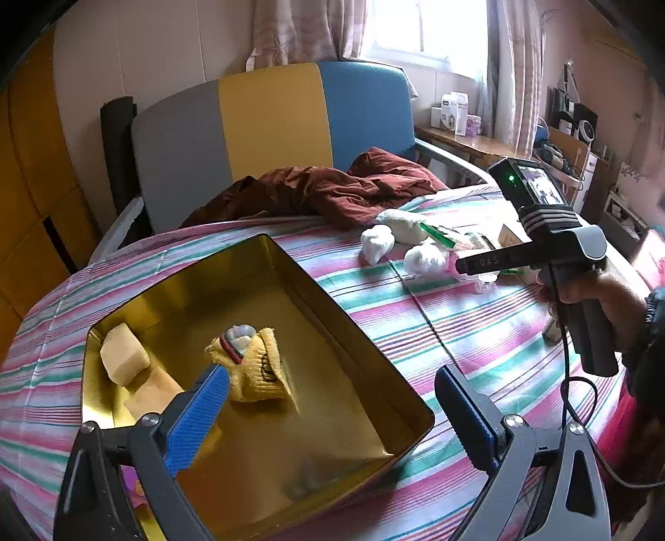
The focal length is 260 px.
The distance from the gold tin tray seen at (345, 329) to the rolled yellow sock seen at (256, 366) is 0.080 m.
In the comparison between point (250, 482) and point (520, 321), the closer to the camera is point (250, 482).
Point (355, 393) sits 0.208 m from the camera.
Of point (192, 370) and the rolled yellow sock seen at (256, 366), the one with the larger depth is point (192, 370).
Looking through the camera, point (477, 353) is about 0.225 m away.
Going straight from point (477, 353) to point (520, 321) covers 0.091 m.
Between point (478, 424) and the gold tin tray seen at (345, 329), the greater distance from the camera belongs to the gold tin tray seen at (345, 329).
